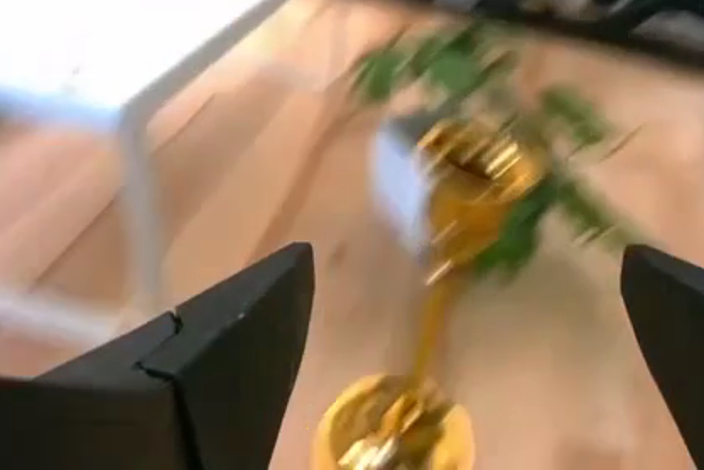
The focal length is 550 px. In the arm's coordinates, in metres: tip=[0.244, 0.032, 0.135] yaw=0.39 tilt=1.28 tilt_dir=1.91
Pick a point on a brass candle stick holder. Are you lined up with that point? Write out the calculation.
Brass candle stick holder: at (392, 426)
Spot straight below the gripper: below the picture
Error right in the picture ≈ 0.001 m
Error up in the picture ≈ 0.042 m
Picture right, in the arm's axes = (cos(yaw), sin(yaw)) = (cos(0.39), sin(0.39)) = (0.925, 0.380)
Picture up, in the arm's axes = (-sin(yaw), cos(yaw)) = (-0.380, 0.925)
Move = error right × picture right + error up × picture up = 0.001 × (0.925, 0.380) + 0.042 × (-0.380, 0.925) = (-0.015, 0.039) m
New position = tip + move = (0.244, 0.032) + (-0.015, 0.039) = (0.229, 0.071) m
Length of the move = √((-0.015)² + 0.039²) = 0.042 m
Lined up (within 0.02 m)? 0.042 ≥ 0.02, so no
